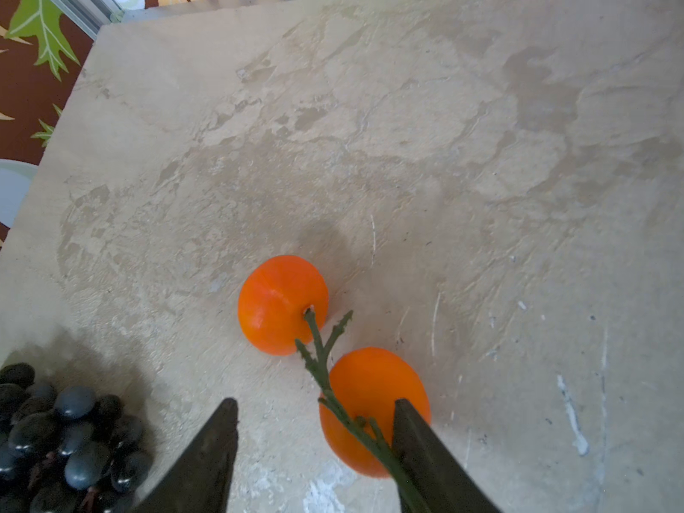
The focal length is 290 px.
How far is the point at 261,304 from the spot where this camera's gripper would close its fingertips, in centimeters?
4.7

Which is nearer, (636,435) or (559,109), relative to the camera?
(636,435)

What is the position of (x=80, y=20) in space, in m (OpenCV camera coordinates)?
(-0.298, -0.251, 0.296)

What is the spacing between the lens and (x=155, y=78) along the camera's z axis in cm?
23.8

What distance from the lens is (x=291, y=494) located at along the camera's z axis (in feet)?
0.449

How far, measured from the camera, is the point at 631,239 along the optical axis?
132 millimetres

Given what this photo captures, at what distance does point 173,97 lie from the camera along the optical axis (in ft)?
0.740

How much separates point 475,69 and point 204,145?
0.180 meters

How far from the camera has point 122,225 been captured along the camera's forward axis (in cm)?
20.6

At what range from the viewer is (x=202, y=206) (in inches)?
7.51

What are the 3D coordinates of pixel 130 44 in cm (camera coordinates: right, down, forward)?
(-20.8, -19.4, 26.0)

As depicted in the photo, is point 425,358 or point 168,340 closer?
point 425,358

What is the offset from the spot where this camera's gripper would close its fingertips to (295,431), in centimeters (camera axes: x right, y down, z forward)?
(-1.4, 3.2, 4.9)

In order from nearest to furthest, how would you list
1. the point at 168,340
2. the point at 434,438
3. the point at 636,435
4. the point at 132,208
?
1. the point at 434,438
2. the point at 636,435
3. the point at 168,340
4. the point at 132,208

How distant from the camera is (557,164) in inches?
5.73

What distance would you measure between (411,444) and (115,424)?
0.169 m

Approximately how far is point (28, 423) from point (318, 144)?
207 mm

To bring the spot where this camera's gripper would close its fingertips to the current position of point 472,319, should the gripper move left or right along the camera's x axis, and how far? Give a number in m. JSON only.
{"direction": "right", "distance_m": 0.069}

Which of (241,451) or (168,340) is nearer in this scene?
(241,451)

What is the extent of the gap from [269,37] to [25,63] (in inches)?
11.00

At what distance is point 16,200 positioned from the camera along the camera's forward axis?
27.7 centimetres

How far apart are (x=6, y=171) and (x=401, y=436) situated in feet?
1.409

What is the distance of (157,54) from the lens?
246mm

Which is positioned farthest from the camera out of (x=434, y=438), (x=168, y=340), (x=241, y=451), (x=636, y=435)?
(x=168, y=340)

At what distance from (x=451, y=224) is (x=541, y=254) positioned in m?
0.039

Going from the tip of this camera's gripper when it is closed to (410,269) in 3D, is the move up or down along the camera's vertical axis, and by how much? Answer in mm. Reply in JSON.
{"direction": "up", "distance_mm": 44}

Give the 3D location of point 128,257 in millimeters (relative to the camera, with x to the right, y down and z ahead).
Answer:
(-158, 1, 197)
